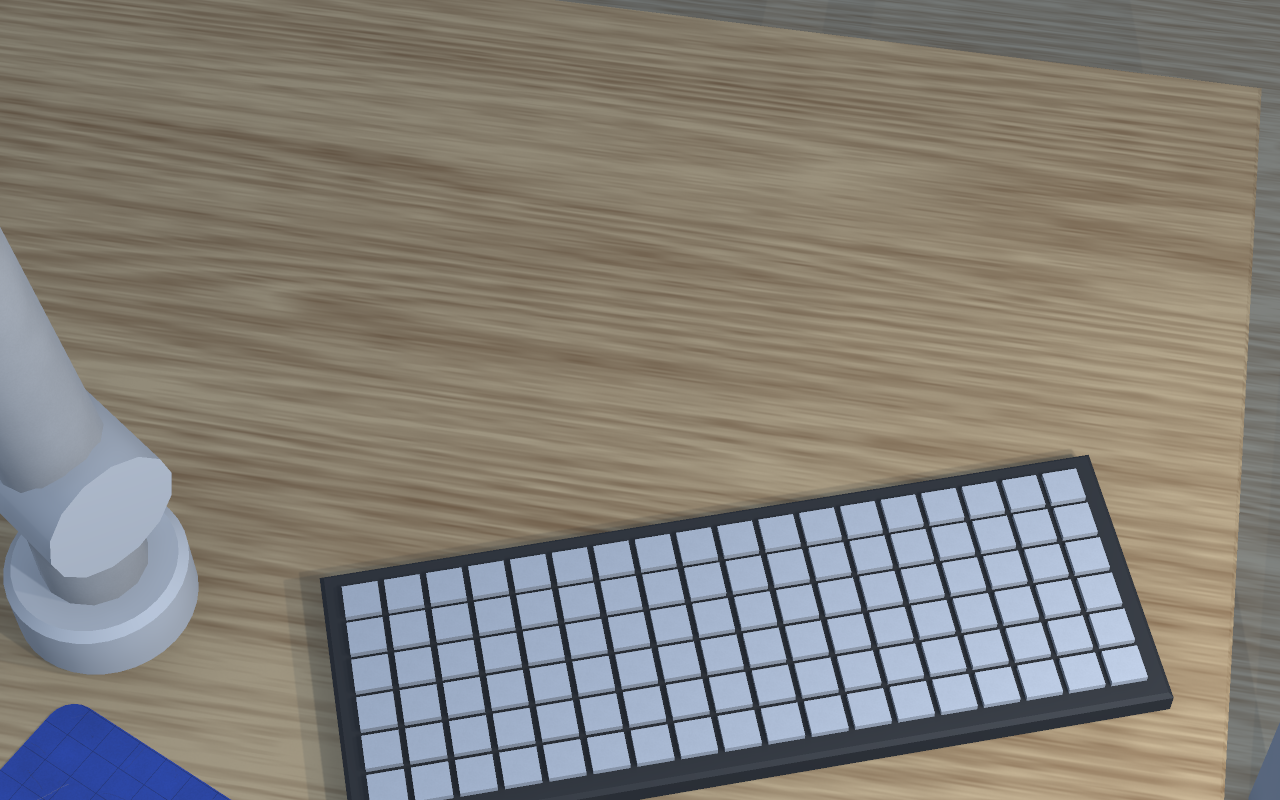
Query: What's the distance from my viewpoint to the keyboard at (x=742, y=643) (metres)? No need to be exact. Format: JSON
Result: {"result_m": 1.09}
Query: What's the distance from my viewpoint to the spot at (x=796, y=262) (metres)? No need to be exact. Format: JSON
Result: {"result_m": 1.23}
Query: What's the distance from my viewpoint to the spot at (x=385, y=207) (metres)? No need to be exact. Format: JSON
Result: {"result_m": 1.25}
Query: What's the distance from my viewpoint to the spot at (x=484, y=634) (metres)? No need to be exact. Format: JSON
Result: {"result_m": 1.09}
Query: What's the distance from my viewpoint to the spot at (x=78, y=525) (metres)? No need to be exact. Format: JSON
Result: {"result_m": 1.01}
Query: What's the distance from my viewpoint to the spot at (x=155, y=644) (metres)? No need to be exact. Format: JSON
Result: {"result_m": 1.09}
